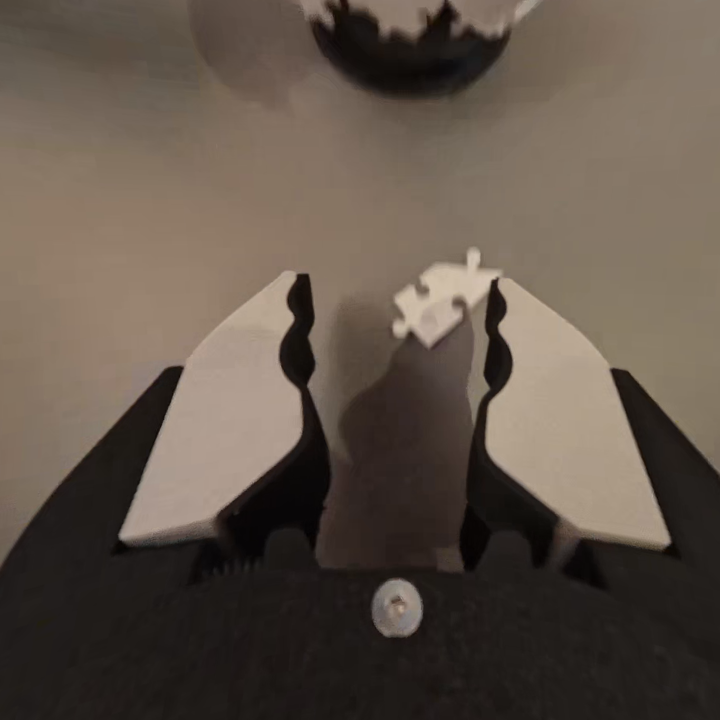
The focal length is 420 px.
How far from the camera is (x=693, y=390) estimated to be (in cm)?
15.2

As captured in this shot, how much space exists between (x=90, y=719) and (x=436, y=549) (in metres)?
0.125

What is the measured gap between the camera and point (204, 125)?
177 millimetres

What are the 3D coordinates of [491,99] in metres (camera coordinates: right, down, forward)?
(0.058, -0.114, 0.167)

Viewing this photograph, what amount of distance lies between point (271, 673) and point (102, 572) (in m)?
0.028

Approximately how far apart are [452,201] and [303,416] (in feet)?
0.407

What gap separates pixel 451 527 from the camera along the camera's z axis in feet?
0.513

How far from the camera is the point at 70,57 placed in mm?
185

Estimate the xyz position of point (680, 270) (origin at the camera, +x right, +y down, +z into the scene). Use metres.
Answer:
(0.129, -0.037, 0.155)

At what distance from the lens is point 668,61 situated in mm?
161

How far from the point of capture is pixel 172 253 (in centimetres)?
17.3

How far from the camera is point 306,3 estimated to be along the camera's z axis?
12.8 cm

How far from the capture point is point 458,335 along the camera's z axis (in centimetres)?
16.1

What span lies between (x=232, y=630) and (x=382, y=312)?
0.409ft

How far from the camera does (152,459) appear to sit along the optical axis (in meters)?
0.076

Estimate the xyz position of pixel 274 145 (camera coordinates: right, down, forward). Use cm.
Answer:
(-3.5, -9.2, 17.4)
